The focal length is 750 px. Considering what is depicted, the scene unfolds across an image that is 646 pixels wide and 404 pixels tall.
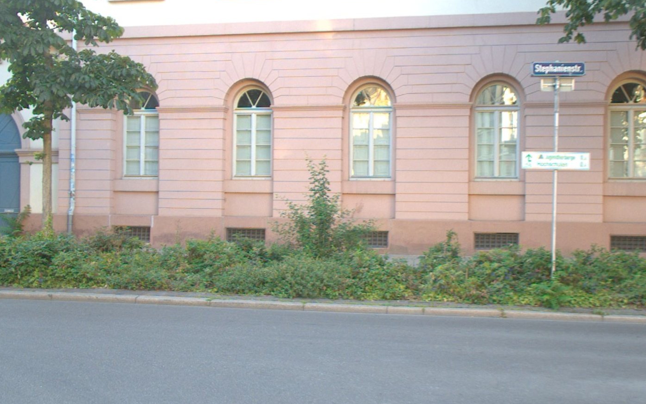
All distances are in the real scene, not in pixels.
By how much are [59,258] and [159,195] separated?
6.68 m

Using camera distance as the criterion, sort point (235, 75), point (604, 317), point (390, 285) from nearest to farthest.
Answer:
point (604, 317) → point (390, 285) → point (235, 75)

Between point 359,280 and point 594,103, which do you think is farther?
point 594,103

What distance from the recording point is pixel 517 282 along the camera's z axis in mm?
11988

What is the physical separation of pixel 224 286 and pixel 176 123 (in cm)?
792

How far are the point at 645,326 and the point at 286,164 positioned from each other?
35.3ft

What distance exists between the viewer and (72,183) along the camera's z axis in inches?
779

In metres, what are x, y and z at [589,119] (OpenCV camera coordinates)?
(6.15, -1.82, 17.20)

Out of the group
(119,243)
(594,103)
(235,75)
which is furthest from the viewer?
(235,75)

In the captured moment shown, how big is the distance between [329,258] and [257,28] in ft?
26.9

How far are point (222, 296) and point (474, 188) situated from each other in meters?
8.19

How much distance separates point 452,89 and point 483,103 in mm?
910

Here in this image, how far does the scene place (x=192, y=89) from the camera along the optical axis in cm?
1917

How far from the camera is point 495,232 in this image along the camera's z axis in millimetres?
17664

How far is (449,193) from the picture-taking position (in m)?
17.9

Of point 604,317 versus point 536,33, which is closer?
point 604,317

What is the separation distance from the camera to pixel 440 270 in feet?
38.9

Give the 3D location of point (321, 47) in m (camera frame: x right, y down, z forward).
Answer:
(-0.04, -3.65, 18.50)

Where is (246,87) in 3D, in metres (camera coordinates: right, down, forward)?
(-1.98, -2.81, 19.33)

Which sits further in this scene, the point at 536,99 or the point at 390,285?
the point at 536,99

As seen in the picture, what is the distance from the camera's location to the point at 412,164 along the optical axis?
18023 mm

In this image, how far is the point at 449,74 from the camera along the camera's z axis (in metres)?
17.9

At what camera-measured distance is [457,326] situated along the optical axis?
9301 millimetres
